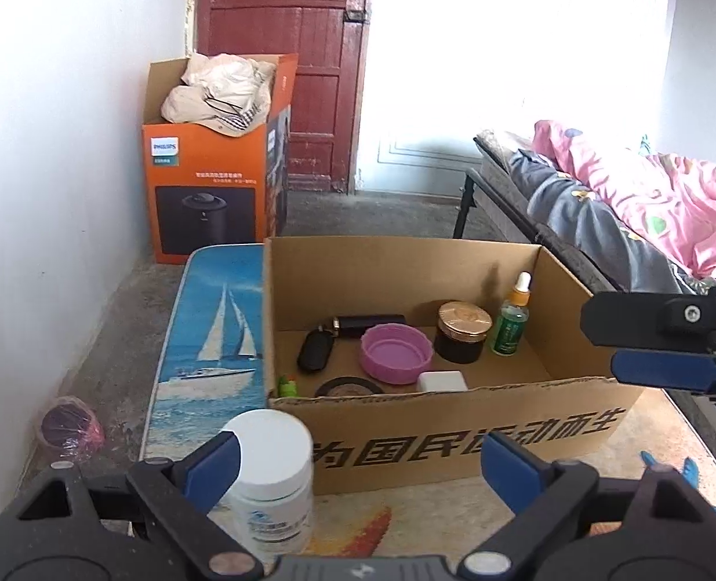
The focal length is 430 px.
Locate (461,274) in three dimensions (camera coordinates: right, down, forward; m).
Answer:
(0.118, -0.019, 0.483)

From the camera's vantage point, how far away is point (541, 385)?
273 mm

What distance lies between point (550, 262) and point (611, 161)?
0.725m

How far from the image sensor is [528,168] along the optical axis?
3.505ft

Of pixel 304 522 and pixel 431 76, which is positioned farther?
pixel 431 76

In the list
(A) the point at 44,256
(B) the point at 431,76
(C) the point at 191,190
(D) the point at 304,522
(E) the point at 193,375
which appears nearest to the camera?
(D) the point at 304,522

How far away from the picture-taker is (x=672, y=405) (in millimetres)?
428

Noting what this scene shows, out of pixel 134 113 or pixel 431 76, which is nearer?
pixel 134 113

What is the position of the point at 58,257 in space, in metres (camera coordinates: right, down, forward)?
(-0.787, -0.109, 0.941)

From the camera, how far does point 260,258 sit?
0.625 metres

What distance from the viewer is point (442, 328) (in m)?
0.453

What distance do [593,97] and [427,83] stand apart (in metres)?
0.971

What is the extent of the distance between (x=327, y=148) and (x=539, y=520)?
220.5cm

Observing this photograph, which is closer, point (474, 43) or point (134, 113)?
point (134, 113)

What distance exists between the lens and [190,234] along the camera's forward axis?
1.471 metres

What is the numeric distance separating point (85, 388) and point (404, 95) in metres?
1.880

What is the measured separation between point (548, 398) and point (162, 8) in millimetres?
1903

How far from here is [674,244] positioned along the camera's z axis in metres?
0.735

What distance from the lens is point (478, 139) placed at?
4.774 feet

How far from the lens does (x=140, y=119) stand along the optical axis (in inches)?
54.54

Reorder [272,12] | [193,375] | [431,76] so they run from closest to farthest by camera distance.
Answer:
1. [193,375]
2. [272,12]
3. [431,76]

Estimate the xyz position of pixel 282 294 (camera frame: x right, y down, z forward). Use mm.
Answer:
(-80, 4, 454)

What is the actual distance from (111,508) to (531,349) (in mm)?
497
